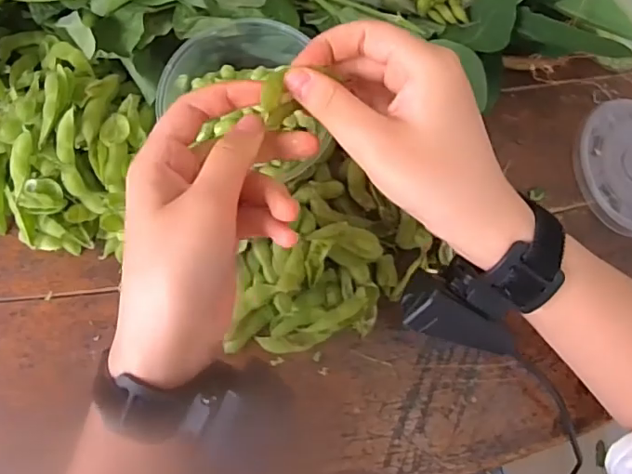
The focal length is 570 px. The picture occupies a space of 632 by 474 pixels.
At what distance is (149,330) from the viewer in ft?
0.822

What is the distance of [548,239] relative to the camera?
0.272 m

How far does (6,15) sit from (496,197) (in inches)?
16.17

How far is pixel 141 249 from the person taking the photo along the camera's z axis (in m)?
0.256

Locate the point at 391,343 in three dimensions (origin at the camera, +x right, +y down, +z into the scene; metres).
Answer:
(0.053, 0.076, 0.396)

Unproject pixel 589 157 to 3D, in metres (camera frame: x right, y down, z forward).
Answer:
(0.223, -0.058, 0.424)

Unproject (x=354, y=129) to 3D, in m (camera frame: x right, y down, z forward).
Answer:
(0.018, -0.050, 0.262)

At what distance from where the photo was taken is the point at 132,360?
25.5cm

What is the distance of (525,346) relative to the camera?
0.308m

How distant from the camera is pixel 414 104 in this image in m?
0.256

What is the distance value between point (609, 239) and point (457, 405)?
0.185 meters

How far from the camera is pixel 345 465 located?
0.371 metres

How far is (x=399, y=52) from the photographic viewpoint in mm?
263

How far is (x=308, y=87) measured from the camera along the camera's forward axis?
0.276 meters
